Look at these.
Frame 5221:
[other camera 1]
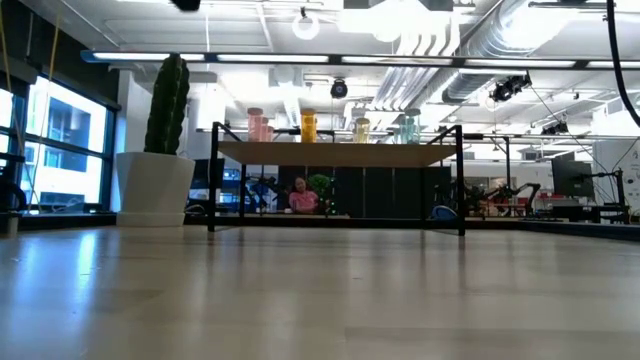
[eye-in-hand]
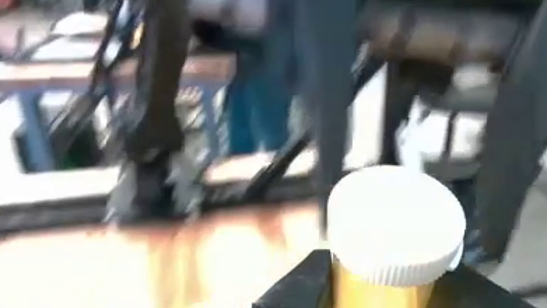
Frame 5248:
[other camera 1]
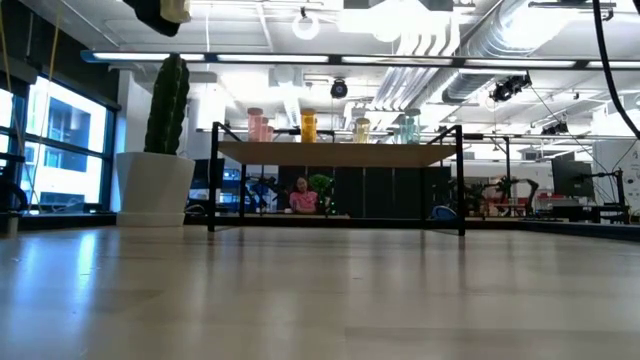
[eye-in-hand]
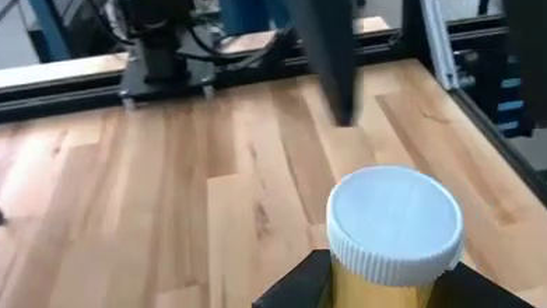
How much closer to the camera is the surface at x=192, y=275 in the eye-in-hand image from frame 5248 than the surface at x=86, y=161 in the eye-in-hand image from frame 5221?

1757 mm

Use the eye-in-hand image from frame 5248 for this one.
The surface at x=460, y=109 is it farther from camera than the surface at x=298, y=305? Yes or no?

Yes

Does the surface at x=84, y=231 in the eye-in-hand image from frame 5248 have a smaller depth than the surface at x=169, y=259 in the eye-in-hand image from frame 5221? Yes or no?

Yes

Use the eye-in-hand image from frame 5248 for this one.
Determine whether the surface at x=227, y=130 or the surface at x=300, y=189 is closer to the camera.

The surface at x=300, y=189

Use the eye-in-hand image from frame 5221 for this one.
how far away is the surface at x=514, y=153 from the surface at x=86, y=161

2219 mm

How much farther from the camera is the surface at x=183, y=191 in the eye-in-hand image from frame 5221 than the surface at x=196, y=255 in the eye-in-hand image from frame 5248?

268 mm

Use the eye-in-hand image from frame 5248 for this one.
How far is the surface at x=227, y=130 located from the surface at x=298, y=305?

505 mm

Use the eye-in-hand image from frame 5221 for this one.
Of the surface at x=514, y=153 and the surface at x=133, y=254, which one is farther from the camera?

The surface at x=133, y=254

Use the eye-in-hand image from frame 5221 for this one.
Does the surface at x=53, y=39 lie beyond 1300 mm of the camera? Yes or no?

Yes

